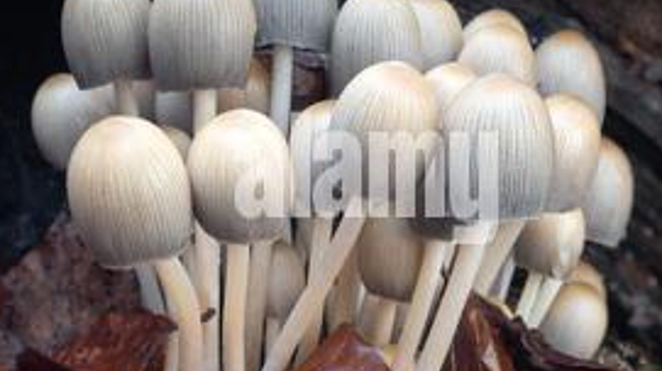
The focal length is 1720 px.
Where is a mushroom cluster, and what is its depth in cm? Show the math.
Location: (326, 172)
Opposite edges: (32, 108), (624, 230)
Size in the image = sqrt((624 - 32)^2 + (230 - 108)^2) = 604 px
True size ≈ 9.8 cm
Distance = focal length * true size / size in the image = 1720 * 9.8 / 604 = 27.9 cm
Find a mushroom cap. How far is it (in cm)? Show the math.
Location: (130, 194)
Opposite edges: (113, 115), (145, 262)
Size in the image = sqrt((145 - 113)^2 + (262 - 115)^2) = 150 px
True size ≈ 2.3 cm
Distance = focal length * true size / size in the image = 1720 * 2.3 / 150 = 26.4 cm
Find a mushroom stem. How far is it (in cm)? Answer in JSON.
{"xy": [208, 272], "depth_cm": 29.2}
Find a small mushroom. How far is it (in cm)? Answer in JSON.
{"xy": [494, 198], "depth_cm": 25.5}
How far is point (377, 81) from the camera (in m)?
0.26
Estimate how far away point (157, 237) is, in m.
0.26
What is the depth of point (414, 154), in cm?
25.7
